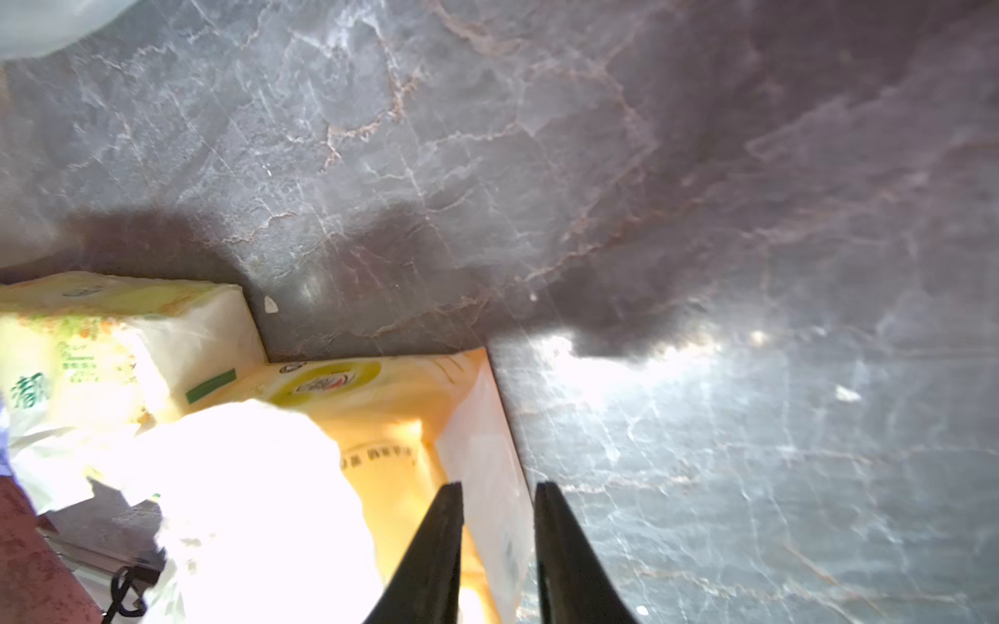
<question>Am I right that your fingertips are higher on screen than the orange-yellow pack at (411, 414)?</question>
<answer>no</answer>
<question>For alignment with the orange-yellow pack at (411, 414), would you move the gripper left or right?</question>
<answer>left</answer>
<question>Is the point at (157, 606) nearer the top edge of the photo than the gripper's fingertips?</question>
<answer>no</answer>
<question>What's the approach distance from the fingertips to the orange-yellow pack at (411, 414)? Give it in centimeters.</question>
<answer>1.2 cm</answer>
